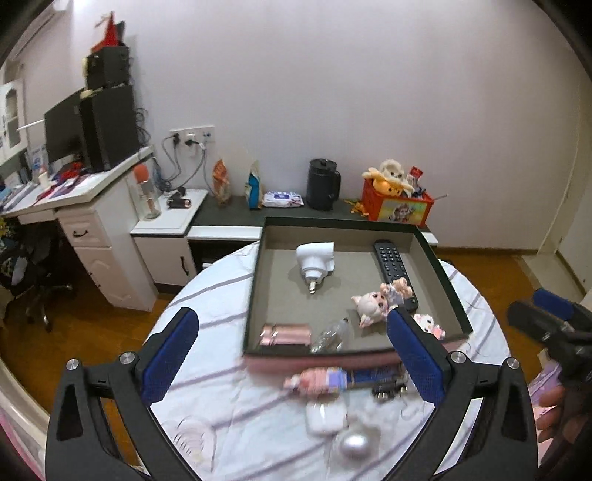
Write the position of the black kettle relative to the camera as x, y, z, in millimeters, using the axes x right, y down, z forward.
Answer:
(150, -267, 1023)
How many millimeters is the white plug adapter from the camera along each axis? The axes are x right, y down, z forward; give signed x, y, z.
Answer:
(35, 25, 321)
With axes x right, y down, z forward, give the vector in millimeters that goes from the camera to the black remote.
Answer:
(169, 36, 351)
Hey, could you tell me where the pig figurine sits relative to the gripper camera? Give me x, y, z in millimeters, with the axes defined as x right, y down, z forward.
Answer:
(105, 76, 267)
